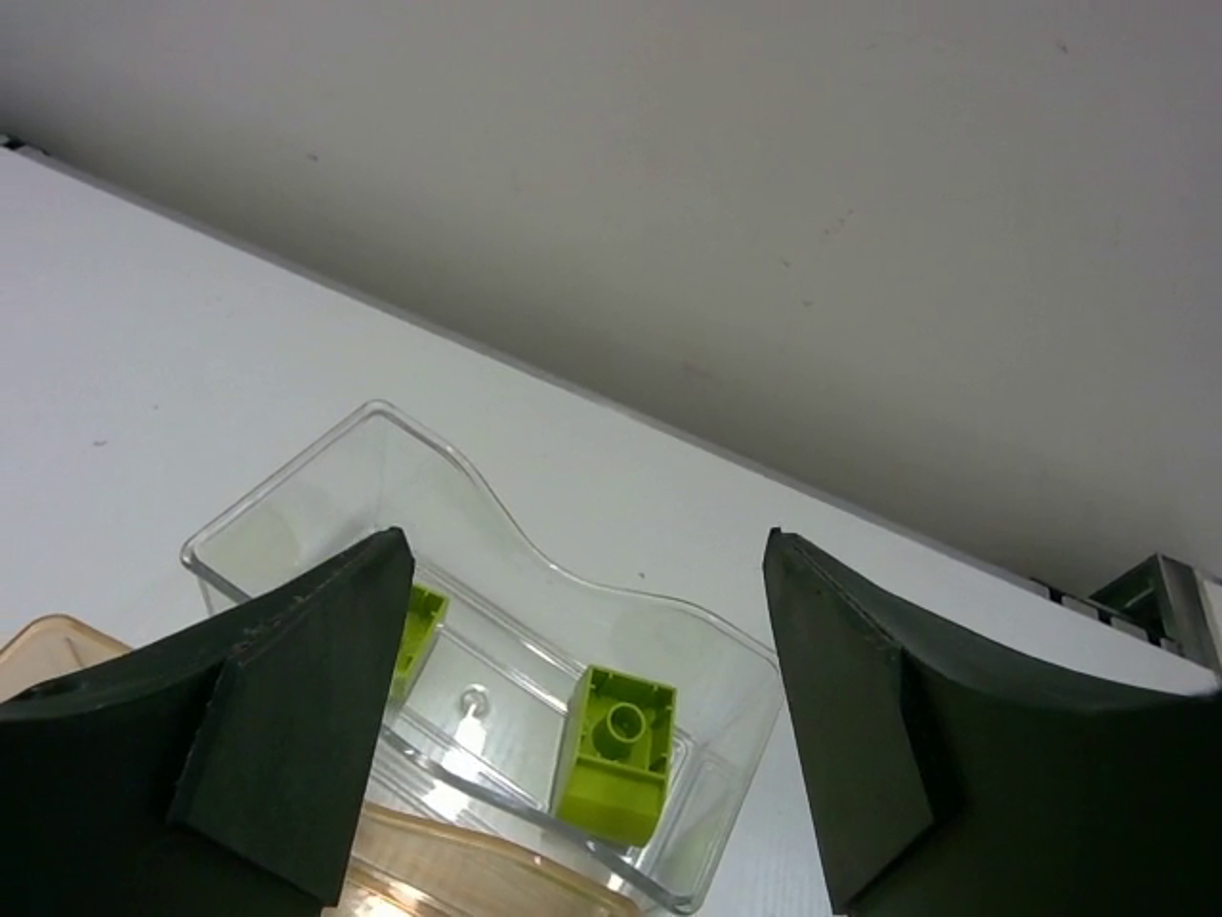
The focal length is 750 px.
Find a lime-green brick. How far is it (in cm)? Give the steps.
Pixel: (613, 768)
Edges: (562, 746), (669, 767)
Span in pixels = √((669 - 562)² + (767 - 746)²) = 109 px
Physical span ≈ 3.5 cm
Distance = focal length · physical span / span in pixels = 750 · 3.5 / 109 = 24.1 cm
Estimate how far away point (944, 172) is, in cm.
29.5
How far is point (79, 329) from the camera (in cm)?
30.7
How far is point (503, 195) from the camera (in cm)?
35.3
